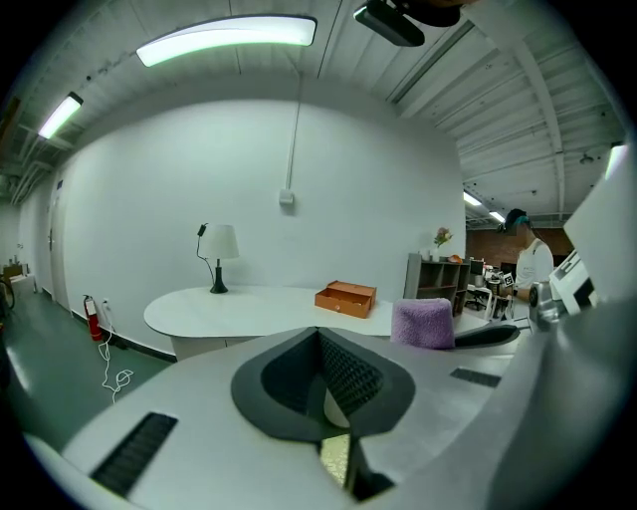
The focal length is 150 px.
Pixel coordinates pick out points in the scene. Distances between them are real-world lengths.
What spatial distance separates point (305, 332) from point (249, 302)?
647mm

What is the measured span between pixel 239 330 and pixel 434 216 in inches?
63.74

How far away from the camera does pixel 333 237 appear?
3.241 ft

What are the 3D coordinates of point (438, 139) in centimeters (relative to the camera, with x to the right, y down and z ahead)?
(134.2, -126.8, 112.7)

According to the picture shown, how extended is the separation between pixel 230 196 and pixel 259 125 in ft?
1.88

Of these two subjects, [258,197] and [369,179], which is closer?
[258,197]

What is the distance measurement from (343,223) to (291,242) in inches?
14.73

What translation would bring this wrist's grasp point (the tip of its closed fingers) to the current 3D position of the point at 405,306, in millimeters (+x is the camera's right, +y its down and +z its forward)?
(76, -5, 15)

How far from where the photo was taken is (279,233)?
92.3cm

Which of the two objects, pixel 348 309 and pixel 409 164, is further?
pixel 409 164

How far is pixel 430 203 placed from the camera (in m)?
1.12

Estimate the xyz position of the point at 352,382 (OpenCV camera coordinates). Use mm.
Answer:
(19, 64, 61)

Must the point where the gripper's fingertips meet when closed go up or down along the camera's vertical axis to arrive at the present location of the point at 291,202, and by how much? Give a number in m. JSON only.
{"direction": "up", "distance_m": 0.378}

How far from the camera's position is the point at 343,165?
96.4 centimetres

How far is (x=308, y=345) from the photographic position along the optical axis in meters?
0.10

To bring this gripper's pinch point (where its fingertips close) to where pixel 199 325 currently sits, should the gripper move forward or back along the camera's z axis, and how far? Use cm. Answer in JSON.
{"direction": "forward", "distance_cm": 29.3}

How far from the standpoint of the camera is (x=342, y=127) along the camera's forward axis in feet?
3.09

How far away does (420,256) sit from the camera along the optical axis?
0.98m

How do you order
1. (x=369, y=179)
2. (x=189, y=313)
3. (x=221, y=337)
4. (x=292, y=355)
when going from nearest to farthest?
(x=292, y=355) → (x=221, y=337) → (x=189, y=313) → (x=369, y=179)

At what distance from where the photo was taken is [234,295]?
28.26 inches

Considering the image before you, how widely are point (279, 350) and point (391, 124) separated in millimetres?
1713

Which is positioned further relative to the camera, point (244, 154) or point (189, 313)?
point (244, 154)

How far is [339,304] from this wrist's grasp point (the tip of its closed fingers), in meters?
0.54

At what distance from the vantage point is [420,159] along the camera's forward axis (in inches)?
42.72

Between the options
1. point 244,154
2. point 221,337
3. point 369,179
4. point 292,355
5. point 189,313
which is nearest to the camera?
point 292,355

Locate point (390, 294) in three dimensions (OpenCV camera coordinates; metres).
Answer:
(0.593, 0.311, 1.105)

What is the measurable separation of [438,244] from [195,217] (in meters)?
1.82
